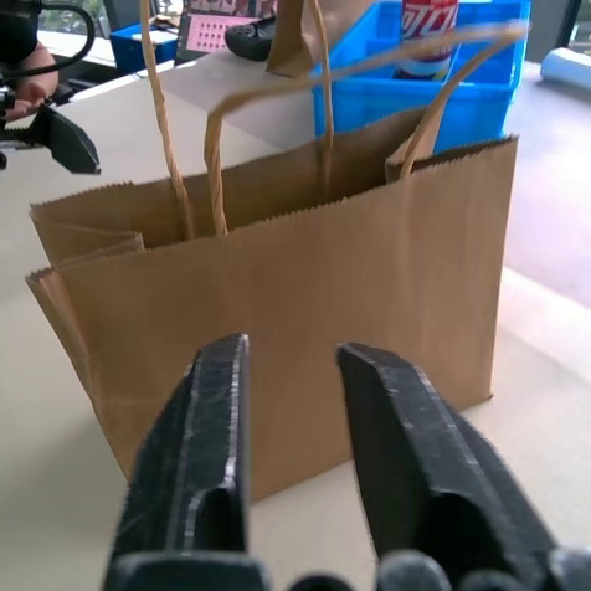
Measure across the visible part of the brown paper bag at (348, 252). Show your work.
Physical size: about 20.5 cm
Edges: (77, 373), (511, 180)
Apparent size = sqrt((511 - 77)^2 + (373 - 180)^2) = 475 px
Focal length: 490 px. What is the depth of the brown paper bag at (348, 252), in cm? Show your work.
Distance from the camera = focal length * physical size / apparent size = 490 * 20.5 / 475 = 21.1 cm
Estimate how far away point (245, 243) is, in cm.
18.6
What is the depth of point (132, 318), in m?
0.185
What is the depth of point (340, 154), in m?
0.237
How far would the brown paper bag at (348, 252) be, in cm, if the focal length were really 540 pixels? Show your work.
Distance from the camera = focal length * physical size / apparent size = 540 * 20.5 / 475 = 23.3 cm
